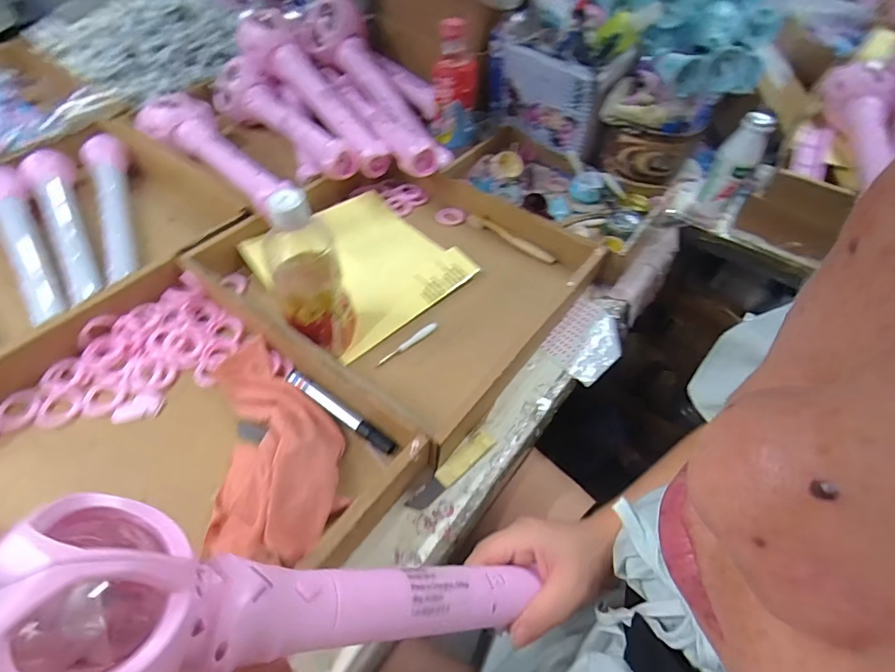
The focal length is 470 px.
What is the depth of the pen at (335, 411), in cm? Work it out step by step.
Edges: (288, 372), (395, 452)
Actual size across the view: about 13.2 cm
Size in the image = sqrt((395 - 288)^2 + (452 - 372)^2) = 134 px
Depth = focal length * actual size / size in the image = 470 * 13.2 / 134 = 46.3 cm
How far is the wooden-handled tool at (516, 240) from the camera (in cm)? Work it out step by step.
Edges: (467, 216), (555, 263)
Actual size across the view: about 13.8 cm
Size in the image = sqrt((555 - 467)^2 + (263 - 216)^2) = 100 px
Depth = focal length * actual size / size in the image = 470 * 13.8 / 100 = 64.9 cm
